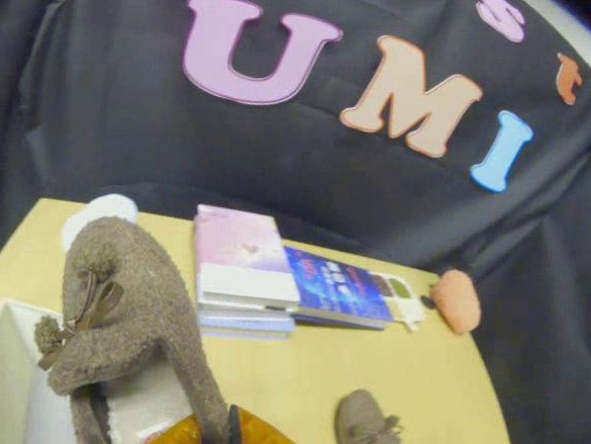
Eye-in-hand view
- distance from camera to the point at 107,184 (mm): 740
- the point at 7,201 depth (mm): 551
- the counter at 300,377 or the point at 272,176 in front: counter at 300,377
